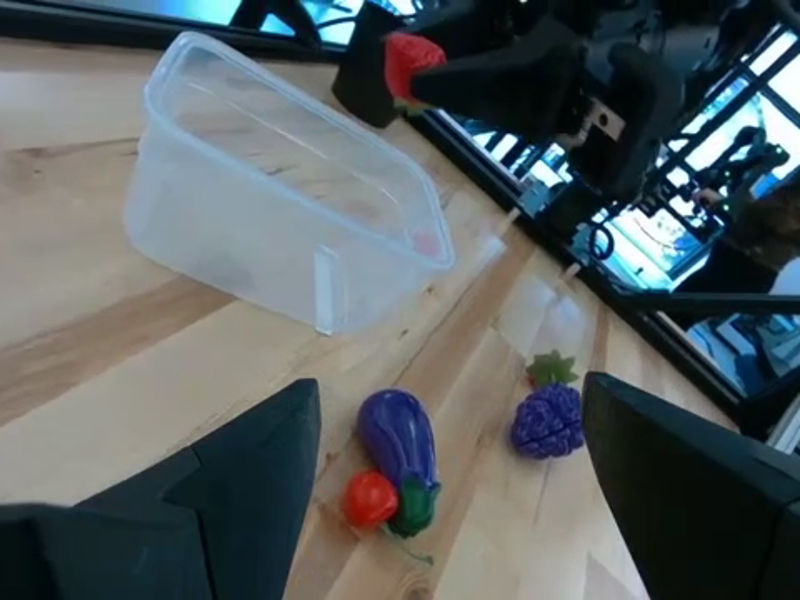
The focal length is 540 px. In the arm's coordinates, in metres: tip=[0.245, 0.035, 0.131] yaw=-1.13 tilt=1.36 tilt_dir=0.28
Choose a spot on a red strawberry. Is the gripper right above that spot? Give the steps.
Red strawberry: at (414, 52)
Where the gripper would land: below the picture
Error right in the picture ≈ -0.021 m
Error up in the picture ≈ 0.196 m
Picture right, in the arm's axes = (cos(yaw), sin(yaw)) = (cos(-1.13), sin(-1.13)) = (0.427, -0.904)
Picture up, in the arm's axes = (-sin(yaw), cos(yaw)) = (0.904, 0.427)
Move = error right × picture right + error up × picture up = -0.021 × (0.427, -0.904) + 0.196 × (0.904, 0.427) = (0.168, 0.103) m
New position = tip + move = (0.245, 0.035) + (0.168, 0.103) = (0.413, 0.138) m
Length of the move = √(0.168² + 0.103²) = 0.197 m
Lined up (within 0.02 m)? 0.197 ≥ 0.02, so no
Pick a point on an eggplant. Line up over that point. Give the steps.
Eggplant: at (395, 432)
Where the gripper would land: below the picture
Error right in the picture ≈ 0.071 m
Error up in the picture ≈ 0.108 m
Picture right, in the arm's axes = (cos(yaw), sin(yaw)) = (cos(-1.13), sin(-1.13)) = (0.427, -0.904)
Picture up, in the arm's axes = (-sin(yaw), cos(yaw)) = (0.904, 0.427)
Move = error right × picture right + error up × picture up = 0.071 × (0.427, -0.904) + 0.108 × (0.904, 0.427) = (0.128, -0.018) m
New position = tip + move = (0.245, 0.035) + (0.128, -0.018) = (0.373, 0.017) m
Length of the move = √(0.128² + (-0.018)²) = 0.129 m
Lined up before the move (within 0.02 m)? 0.129 ≥ 0.02, so no
